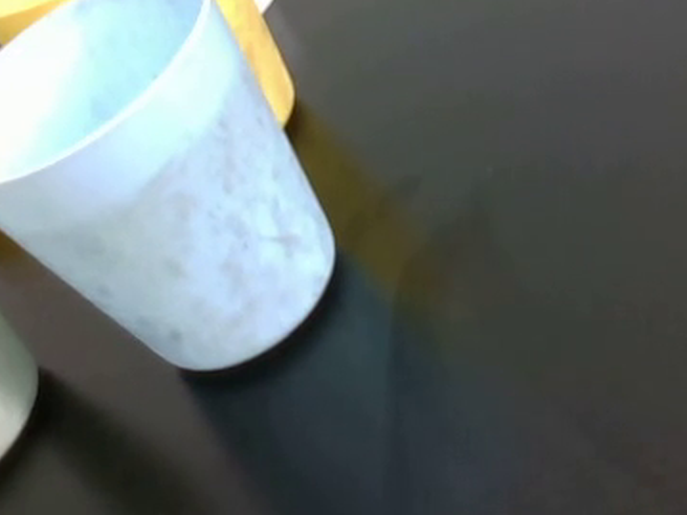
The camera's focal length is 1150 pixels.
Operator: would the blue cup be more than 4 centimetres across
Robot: Yes.
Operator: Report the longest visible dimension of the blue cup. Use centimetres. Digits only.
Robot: 9.9
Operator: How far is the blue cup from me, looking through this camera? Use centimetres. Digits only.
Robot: 23.3
